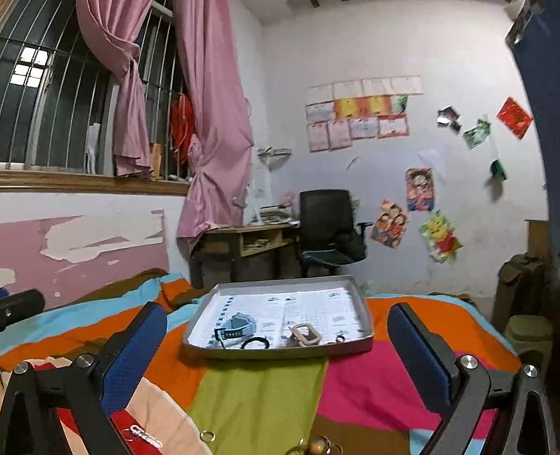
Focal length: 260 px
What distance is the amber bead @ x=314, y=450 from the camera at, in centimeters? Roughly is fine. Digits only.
25
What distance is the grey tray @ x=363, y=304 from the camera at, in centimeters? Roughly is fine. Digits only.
50
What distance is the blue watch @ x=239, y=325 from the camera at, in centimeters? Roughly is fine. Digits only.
48
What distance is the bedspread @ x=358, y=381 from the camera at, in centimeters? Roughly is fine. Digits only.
36
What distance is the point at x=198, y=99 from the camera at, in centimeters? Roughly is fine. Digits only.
160
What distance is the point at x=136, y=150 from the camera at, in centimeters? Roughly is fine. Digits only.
110
